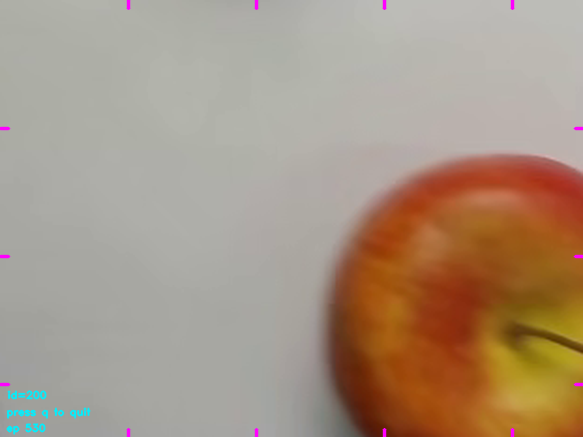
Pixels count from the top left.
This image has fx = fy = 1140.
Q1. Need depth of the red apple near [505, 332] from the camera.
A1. 9.0 inches

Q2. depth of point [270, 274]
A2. 11.8 inches

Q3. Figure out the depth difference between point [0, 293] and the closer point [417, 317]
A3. 3.0 inches

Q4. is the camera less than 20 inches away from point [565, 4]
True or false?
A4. true

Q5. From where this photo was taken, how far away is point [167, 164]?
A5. 11.8 inches

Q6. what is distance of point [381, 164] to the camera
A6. 11.6 inches

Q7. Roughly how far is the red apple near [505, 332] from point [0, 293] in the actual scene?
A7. 5.7 inches

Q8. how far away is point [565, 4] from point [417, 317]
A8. 4.1 inches

